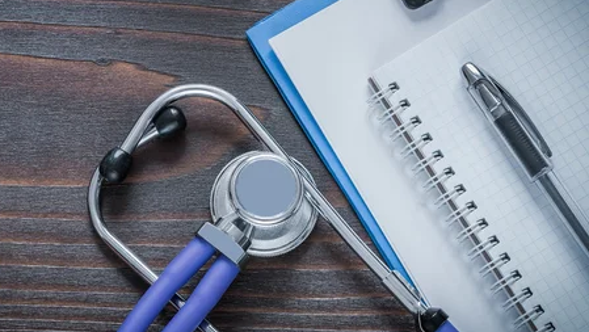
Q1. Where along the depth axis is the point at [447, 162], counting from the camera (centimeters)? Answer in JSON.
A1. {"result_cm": 43}

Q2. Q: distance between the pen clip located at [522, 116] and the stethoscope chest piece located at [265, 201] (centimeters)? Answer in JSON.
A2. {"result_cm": 11}

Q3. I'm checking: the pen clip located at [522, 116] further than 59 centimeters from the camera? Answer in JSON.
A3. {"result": false}

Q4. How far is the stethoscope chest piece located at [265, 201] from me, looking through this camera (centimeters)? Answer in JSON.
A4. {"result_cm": 40}

